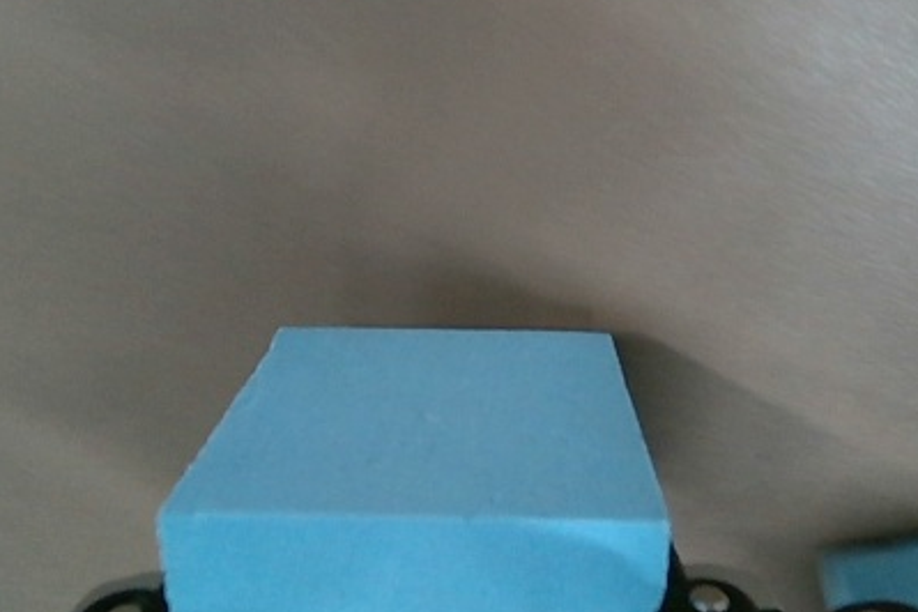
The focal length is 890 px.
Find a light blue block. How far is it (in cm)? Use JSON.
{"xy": [417, 532], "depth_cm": 10.6}
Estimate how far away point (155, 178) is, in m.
0.174
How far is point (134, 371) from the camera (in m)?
0.184
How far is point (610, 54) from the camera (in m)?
0.158
